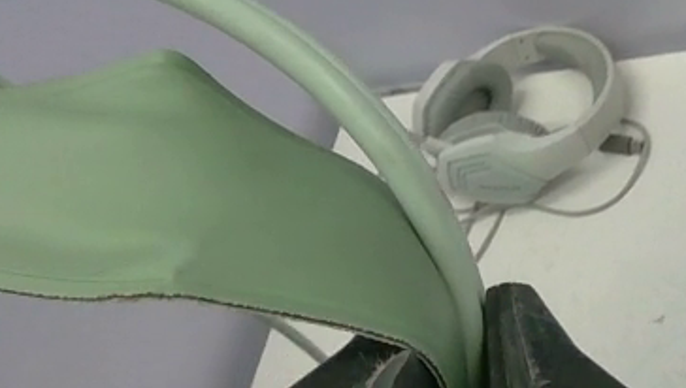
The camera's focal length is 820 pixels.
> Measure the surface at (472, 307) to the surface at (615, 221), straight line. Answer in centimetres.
Around 63.9 centimetres.
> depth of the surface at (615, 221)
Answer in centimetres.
Its depth is about 71.8 centimetres.
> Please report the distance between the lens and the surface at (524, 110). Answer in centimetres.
The camera is 85.7 centimetres from the surface at (524, 110).
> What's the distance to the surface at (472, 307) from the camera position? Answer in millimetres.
121 millimetres, roughly.
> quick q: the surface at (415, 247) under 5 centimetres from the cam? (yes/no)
No.
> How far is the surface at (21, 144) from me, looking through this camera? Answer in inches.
Maybe 5.0 inches.
